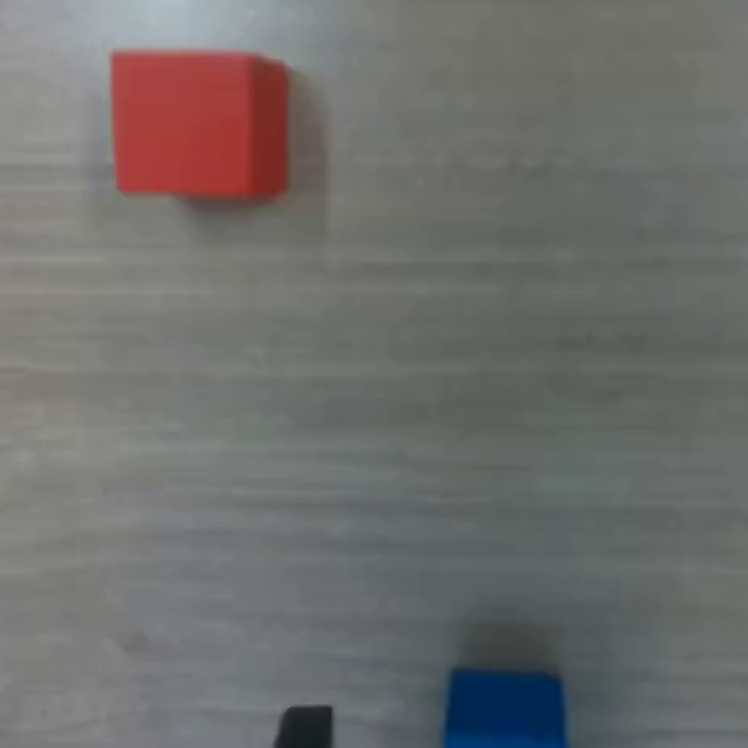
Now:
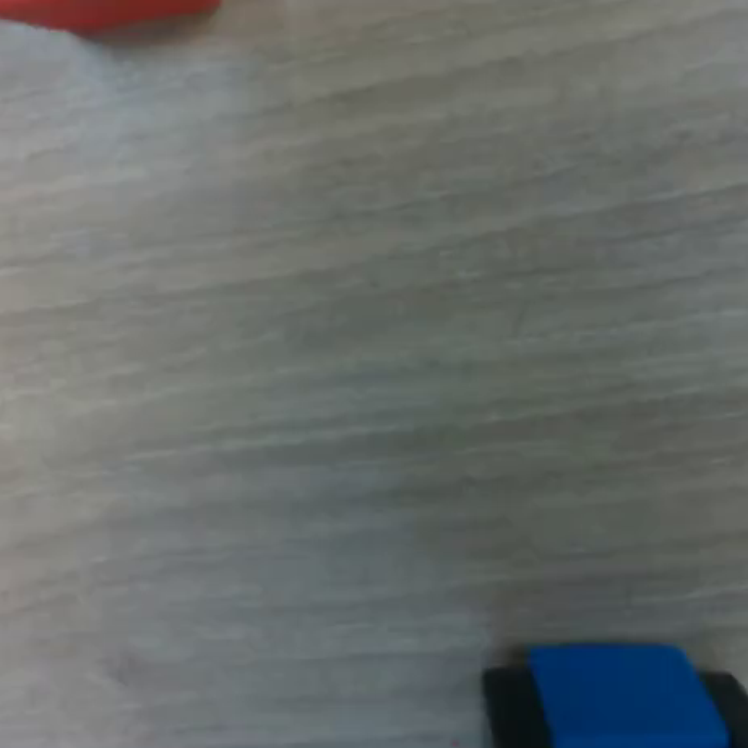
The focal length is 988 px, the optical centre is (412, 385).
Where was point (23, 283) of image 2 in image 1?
[104, 353]
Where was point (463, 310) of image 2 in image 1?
[420, 419]
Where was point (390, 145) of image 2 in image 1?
[386, 301]
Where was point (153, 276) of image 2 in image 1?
[202, 363]
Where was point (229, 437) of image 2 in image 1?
[238, 483]
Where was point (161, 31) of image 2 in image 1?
[237, 200]
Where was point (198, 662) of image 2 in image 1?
[188, 641]
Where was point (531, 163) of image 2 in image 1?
[481, 329]
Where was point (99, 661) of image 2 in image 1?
[112, 632]
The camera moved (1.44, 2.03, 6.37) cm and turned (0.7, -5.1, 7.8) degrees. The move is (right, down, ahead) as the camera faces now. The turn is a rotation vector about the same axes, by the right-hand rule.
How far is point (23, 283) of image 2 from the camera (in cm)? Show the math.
Same point in image 1: (104, 353)
Lens distortion: small
Corrected for the turn = (104, 353) rotated by (-0.7, 5.1, -7.8) degrees = (197, 401)
Parallax in x = 197 − 23 = 174 px
Pixels from centre = 197 − 412 = -215 px
Depth = (focal length × move right − pixels from centre × move ahead) ÷ parallax = (988 × 1.44 − (-215) × 6.37) ÷ 174 = (1422.72 − (-1369.55)) ÷ 174 = 2792.27 ÷ 174 = 16.0 cm
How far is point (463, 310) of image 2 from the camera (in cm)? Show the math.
Same point in image 1: (420, 419)
Lens distortion: small
Corrected for the turn = (420, 419) rotated by (-0.7, 5.1, -7.8) degrees = (513, 424)
Parallax in y = 424 − 310 = 114 px
Pixels from centre = 424 − 385 = 39 px
Depth = (focal length × move down − pixels from centre × move ahead) ÷ parallax = (988 × 2.03 − 39 × 6.37) ÷ 114 = (2005.64 − 248.43) ÷ 114 = 1757.21 ÷ 114 = 15.4 cm
